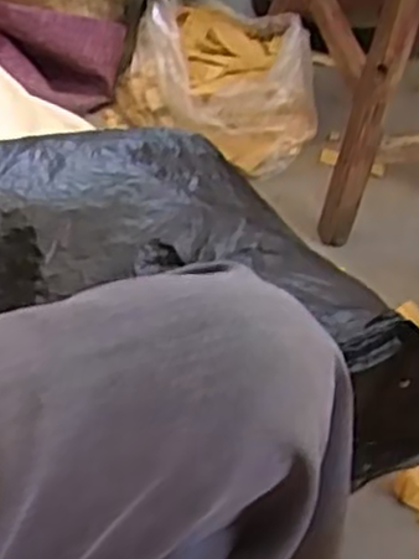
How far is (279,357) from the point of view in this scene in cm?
35.3

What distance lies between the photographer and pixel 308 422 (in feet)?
1.166

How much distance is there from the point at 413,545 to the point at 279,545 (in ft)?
1.587

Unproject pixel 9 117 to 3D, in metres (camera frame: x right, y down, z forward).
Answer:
(-0.257, -0.208, 1.113)

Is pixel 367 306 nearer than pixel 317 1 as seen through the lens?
Yes

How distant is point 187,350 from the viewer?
1.129 ft

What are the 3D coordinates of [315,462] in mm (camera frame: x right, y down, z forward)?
(43, 74, 357)

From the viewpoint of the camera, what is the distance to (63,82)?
3.873 ft

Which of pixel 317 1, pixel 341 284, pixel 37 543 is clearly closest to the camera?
pixel 37 543

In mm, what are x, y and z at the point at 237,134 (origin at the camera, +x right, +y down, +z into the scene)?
(35, -182, 1093)

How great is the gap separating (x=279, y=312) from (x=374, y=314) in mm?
321

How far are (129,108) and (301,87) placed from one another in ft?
0.759

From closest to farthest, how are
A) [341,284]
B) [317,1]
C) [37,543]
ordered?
[37,543]
[341,284]
[317,1]

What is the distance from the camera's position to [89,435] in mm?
332

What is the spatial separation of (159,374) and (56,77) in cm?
91.5

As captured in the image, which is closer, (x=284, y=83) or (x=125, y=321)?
(x=125, y=321)

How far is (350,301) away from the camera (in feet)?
2.203

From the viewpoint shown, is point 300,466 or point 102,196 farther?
point 102,196

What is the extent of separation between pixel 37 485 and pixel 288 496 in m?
0.105

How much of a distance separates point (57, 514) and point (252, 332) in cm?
10.2

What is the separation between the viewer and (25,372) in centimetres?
33.7

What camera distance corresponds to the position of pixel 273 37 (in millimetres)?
1188

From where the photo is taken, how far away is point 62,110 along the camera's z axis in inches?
44.49
